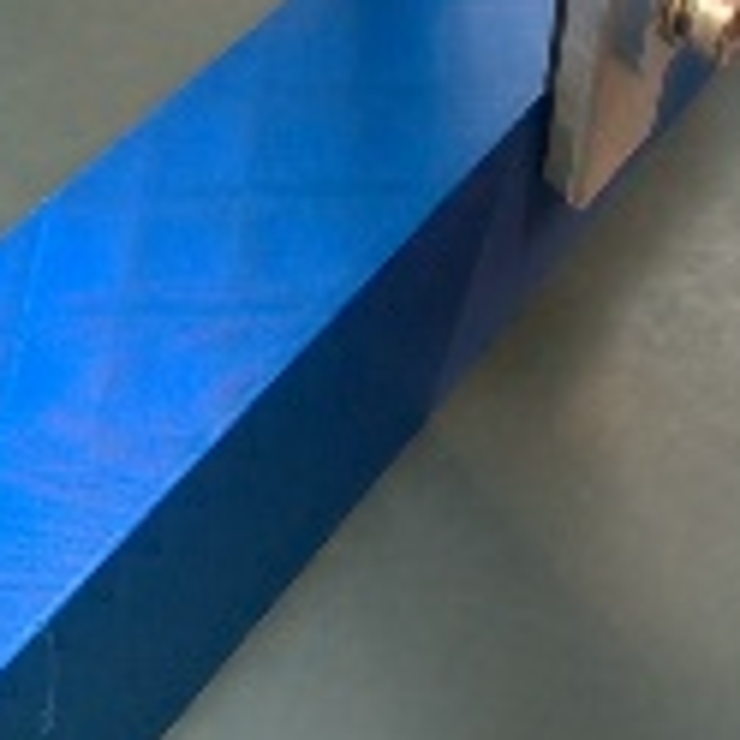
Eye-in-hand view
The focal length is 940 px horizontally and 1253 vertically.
proximity winner pixel (x=331, y=587) vs pixel (x=50, y=516) - pixel (x=50, y=516)
closest to lens, pixel (x=659, y=641) or pixel (x=695, y=140) - pixel (x=659, y=641)
range to pixel (x=349, y=164) - 12 cm
distance from camera to pixel (x=647, y=557) - 13 cm
pixel (x=62, y=325) depth - 11 cm
direct distance pixel (x=647, y=557)–pixel (x=62, y=325) - 8 cm
